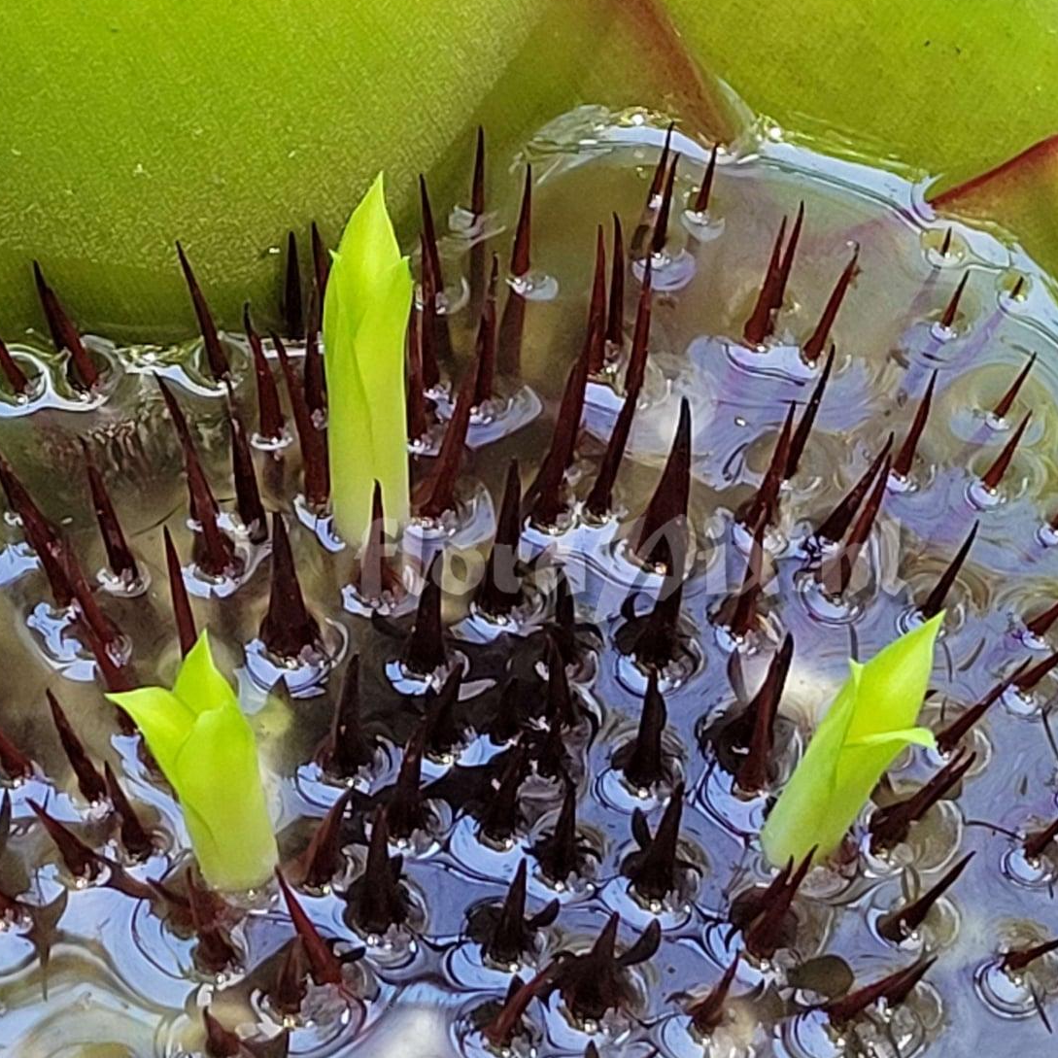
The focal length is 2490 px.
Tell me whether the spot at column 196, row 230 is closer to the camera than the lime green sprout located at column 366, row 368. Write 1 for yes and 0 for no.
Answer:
0
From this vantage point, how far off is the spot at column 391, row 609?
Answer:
13.9 cm.
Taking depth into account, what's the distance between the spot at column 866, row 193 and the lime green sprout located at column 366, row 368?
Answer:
4.7 cm.
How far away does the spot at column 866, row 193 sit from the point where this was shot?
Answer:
15.7 cm.
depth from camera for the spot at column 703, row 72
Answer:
15.6 cm.
